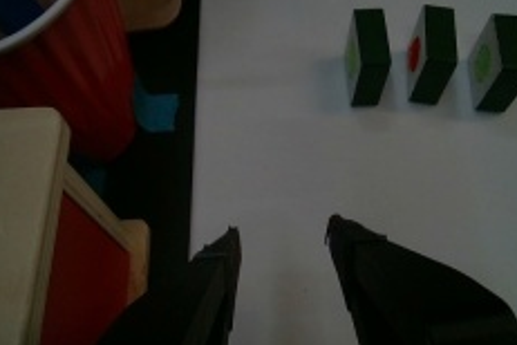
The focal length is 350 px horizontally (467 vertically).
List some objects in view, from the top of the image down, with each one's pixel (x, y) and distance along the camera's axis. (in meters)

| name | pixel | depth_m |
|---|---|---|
| green rectangular block | [433, 52] | 0.208 |
| green round object | [484, 57] | 0.222 |
| green rectangular block | [368, 59] | 0.207 |
| green round object | [352, 59] | 0.225 |
| blue tape | [155, 113] | 0.238 |

